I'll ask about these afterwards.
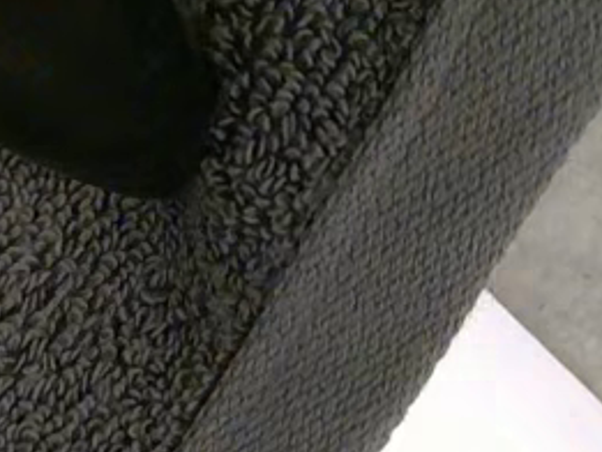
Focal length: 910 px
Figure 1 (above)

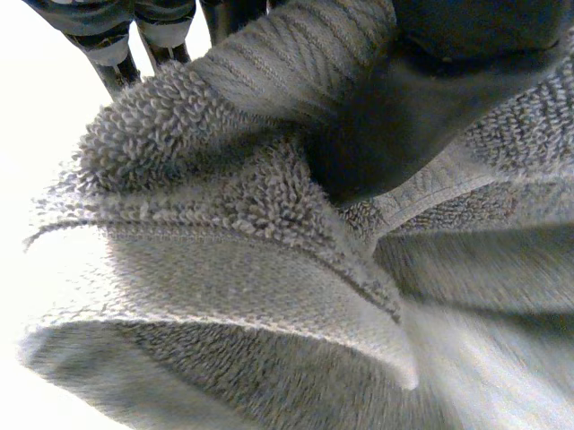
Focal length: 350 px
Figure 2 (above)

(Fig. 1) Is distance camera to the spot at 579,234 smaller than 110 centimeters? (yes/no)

yes

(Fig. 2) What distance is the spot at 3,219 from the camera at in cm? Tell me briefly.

It's roughly 51.7 centimeters from the lens.

